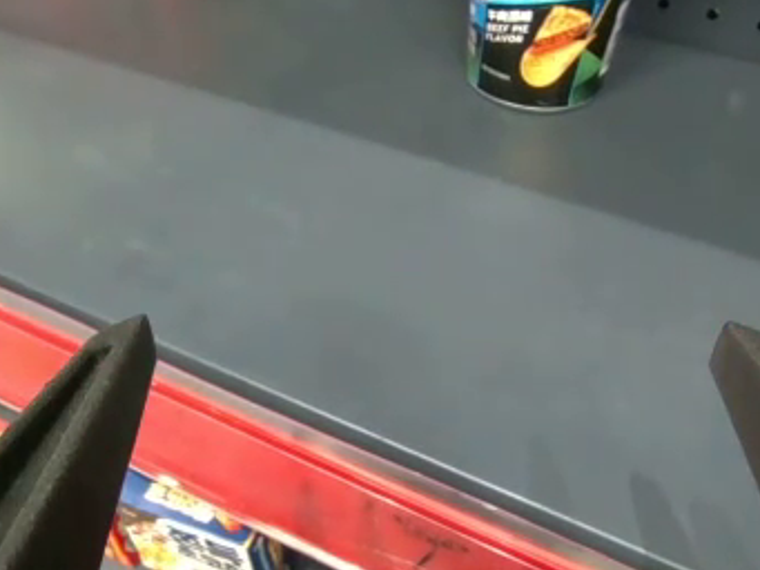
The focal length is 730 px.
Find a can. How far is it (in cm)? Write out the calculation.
Pixel: (547, 7)
Endpoints: (469, 37), (616, 37)
Apparent size = 616 - 469 = 147 px
Physical size ~ 7.0 cm
Distance from the camera = focal length * physical size / apparent size = 730 * 7.0 / 147 = 34.8 cm
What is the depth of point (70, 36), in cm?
40.0
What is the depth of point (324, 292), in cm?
29.1
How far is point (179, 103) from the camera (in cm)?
36.5
